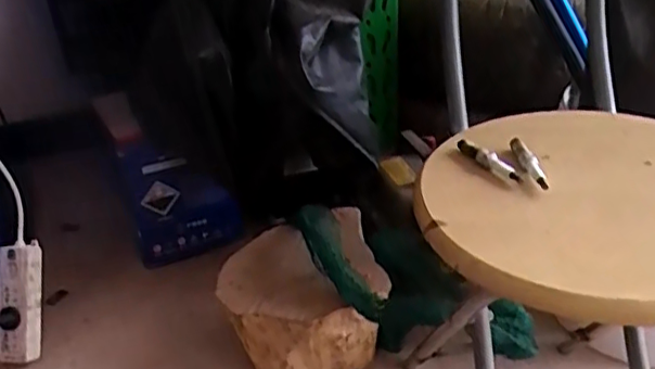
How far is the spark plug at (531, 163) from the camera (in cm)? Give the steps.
Opposite edges: (512, 138), (547, 189)
True span ≈ 5.3 cm
Span in pixels = √((547 - 512)² + (189 - 138)²) = 62 px
Focal length ≈ 650 px
Distance = focal length · true span / span in pixels = 650 · 5.3 / 62 = 55.6 cm
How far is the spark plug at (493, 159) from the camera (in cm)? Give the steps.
Opposite edges: (459, 140), (520, 182)
True span ≈ 6.6 cm
Span in pixels = √((520 - 459)² + (182 - 140)²) = 74 px
Distance = focal length · true span / span in pixels = 650 · 6.6 / 74 = 58.0 cm
